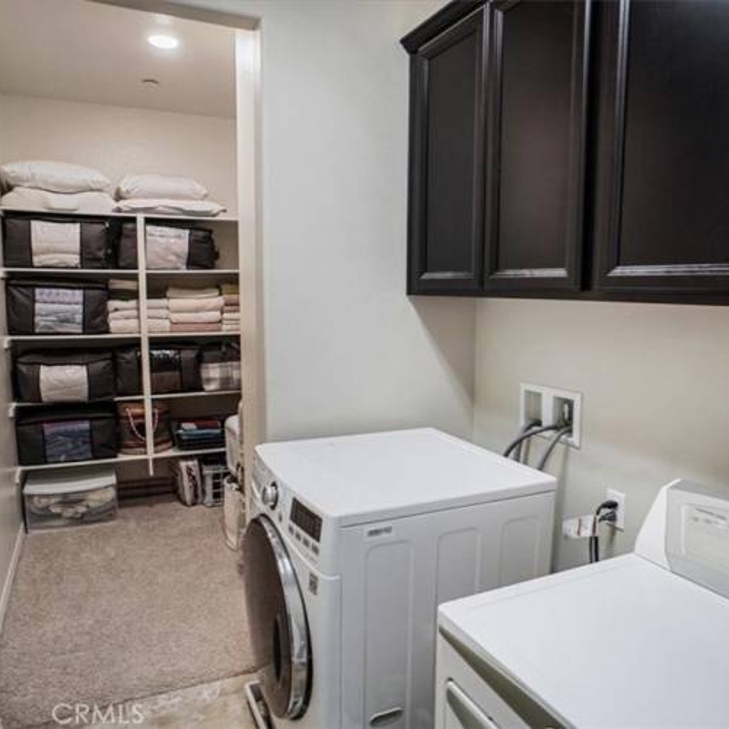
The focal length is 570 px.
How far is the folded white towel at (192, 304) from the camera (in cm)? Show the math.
Edges: (167, 306), (223, 303)
Real size ≈ 36.5 cm
Size in the image = √((223 - 167)² + (306 - 303)²) = 56 px
Distance from the camera = focal length × real size / size in the image = 570 × 36.5 / 56 = 371.5 cm
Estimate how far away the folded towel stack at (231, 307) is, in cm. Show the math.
Edges: (230, 283), (231, 331)
Real size ≈ 31.9 cm
Size in the image = √((231 - 230)² + (331 - 283)²) = 48 px
Distance from the camera = focal length × real size / size in the image = 570 × 31.9 / 48 = 378.8 cm
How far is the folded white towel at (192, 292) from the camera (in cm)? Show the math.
Edges: (165, 292), (220, 292)
Real size ≈ 35.1 cm
Size in the image = 220 - 165 = 55 px
Distance from the camera = focal length × real size / size in the image = 570 × 35.1 / 55 = 363.8 cm
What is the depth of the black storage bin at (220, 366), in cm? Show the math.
Edges: (221, 342), (221, 391)
Real size ≈ 32.0 cm
Size in the image = 391 - 342 = 49 px
Distance from the camera = focal length × real size / size in the image = 570 × 32.0 / 49 = 372.2 cm
